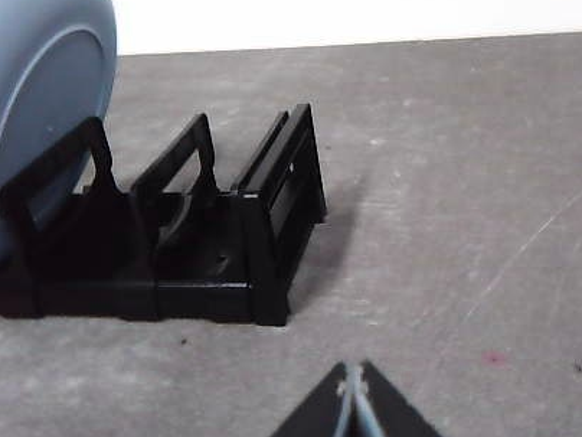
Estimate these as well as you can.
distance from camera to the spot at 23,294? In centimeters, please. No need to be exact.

37 centimeters

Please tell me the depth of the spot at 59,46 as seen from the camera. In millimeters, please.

350 millimeters

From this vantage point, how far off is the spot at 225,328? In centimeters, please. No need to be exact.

35 centimeters

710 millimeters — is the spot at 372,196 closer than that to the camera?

yes

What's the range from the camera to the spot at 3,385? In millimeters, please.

334 millimeters

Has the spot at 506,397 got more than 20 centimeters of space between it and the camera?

yes

